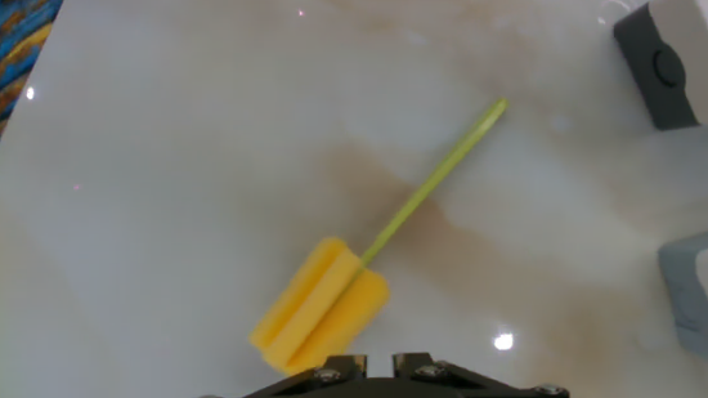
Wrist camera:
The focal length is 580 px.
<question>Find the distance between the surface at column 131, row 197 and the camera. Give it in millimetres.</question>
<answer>~346 millimetres</answer>
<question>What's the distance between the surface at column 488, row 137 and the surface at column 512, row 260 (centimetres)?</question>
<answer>~7.7 centimetres</answer>
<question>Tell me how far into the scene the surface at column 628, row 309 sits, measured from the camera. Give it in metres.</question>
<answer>~0.355 metres</answer>
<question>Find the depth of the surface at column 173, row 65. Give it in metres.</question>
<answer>~0.346 metres</answer>
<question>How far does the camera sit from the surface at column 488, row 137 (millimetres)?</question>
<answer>~351 millimetres</answer>
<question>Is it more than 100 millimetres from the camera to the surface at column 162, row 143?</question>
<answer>Yes</answer>
